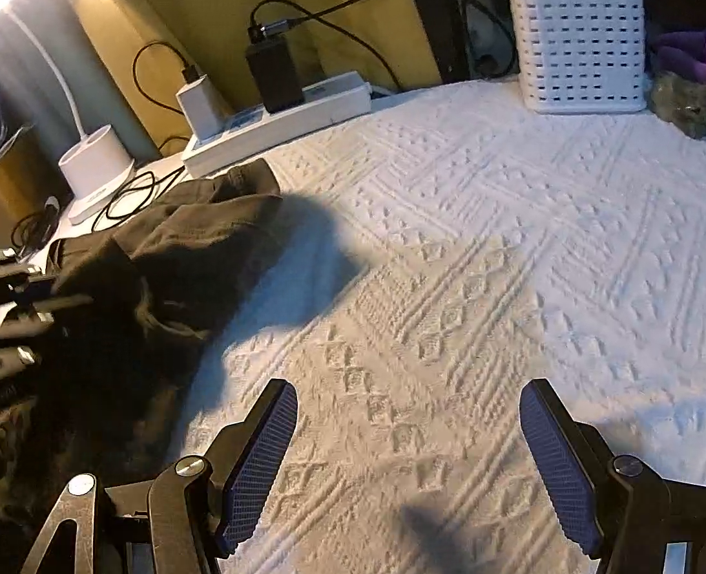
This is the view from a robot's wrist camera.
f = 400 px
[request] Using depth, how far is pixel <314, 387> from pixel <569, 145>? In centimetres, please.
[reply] 21.5
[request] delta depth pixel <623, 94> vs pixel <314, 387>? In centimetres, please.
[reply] 5.4
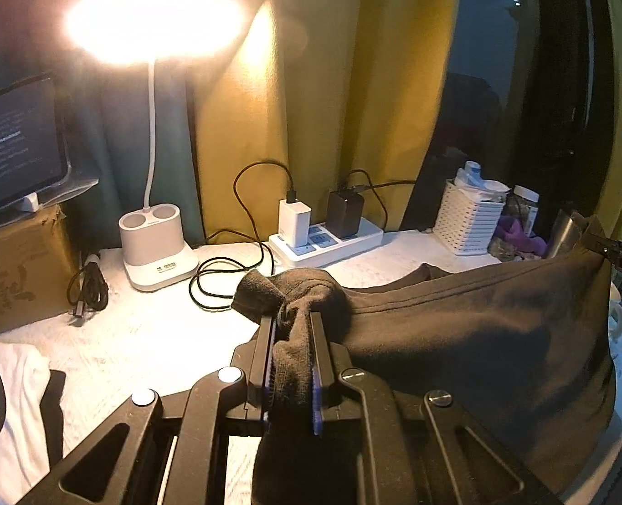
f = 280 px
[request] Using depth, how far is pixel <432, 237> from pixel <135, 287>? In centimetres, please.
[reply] 52.7
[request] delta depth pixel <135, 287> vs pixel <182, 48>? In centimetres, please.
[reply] 9.5
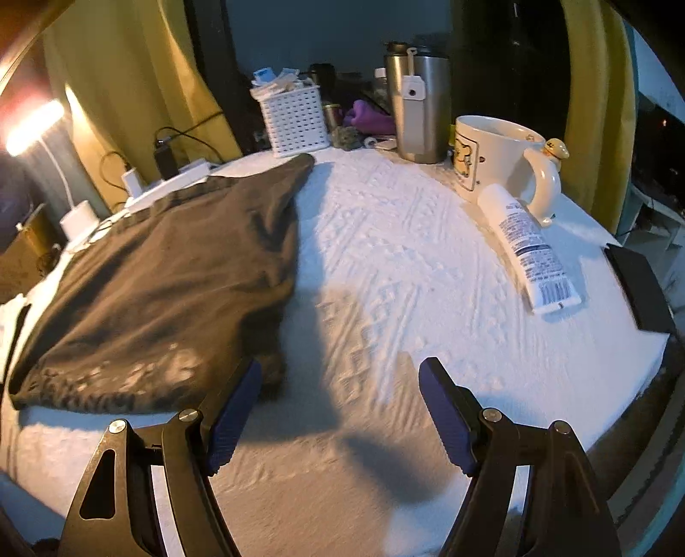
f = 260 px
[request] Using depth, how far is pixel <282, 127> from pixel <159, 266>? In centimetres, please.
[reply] 29.9
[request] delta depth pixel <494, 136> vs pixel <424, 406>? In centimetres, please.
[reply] 4.8
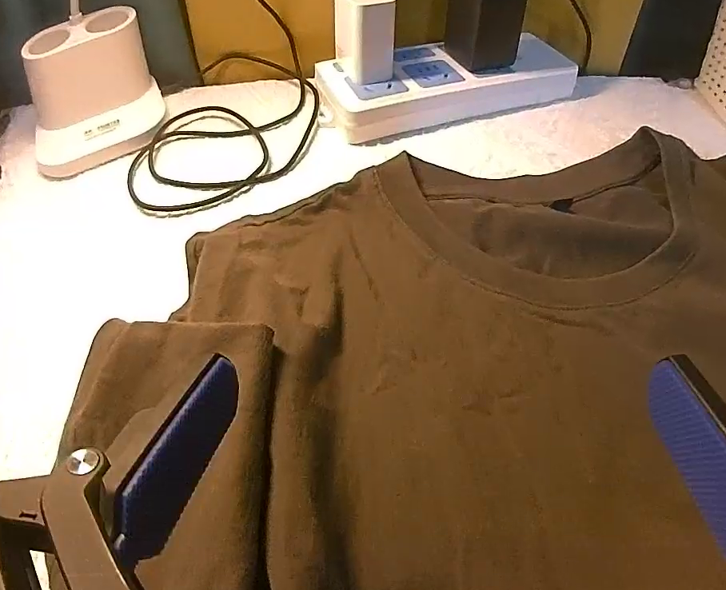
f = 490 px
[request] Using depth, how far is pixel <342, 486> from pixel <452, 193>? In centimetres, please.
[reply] 16.1
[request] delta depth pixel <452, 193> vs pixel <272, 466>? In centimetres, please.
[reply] 10.1
